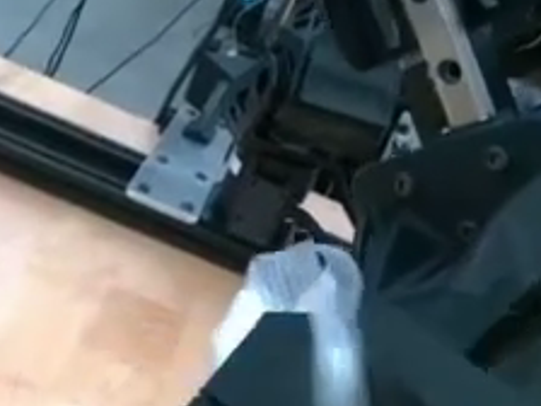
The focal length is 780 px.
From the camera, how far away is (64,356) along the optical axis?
0.378m

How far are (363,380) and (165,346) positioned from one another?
33.3cm

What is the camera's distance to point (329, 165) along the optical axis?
1.641 ft

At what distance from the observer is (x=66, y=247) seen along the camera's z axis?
45.5 centimetres

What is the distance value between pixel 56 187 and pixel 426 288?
15.22 inches

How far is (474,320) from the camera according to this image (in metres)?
0.145

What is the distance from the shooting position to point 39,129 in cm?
53.6

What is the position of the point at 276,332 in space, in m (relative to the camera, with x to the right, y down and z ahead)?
(0.001, 0.015, 0.094)

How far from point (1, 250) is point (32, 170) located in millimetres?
83

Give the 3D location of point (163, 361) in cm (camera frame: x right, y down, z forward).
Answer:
(-5.5, 8.1, 40.4)

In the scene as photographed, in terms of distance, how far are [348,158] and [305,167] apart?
0.096 feet

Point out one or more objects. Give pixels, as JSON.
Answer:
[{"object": "bag", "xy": [332, 399]}]

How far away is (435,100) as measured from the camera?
0.610ft

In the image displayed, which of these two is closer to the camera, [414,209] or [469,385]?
[469,385]

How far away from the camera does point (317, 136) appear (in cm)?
48.5

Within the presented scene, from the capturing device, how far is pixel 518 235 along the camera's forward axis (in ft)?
0.504

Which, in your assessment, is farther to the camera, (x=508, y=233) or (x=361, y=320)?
(x=508, y=233)

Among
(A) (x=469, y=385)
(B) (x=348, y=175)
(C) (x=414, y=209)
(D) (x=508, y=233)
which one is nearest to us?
(A) (x=469, y=385)
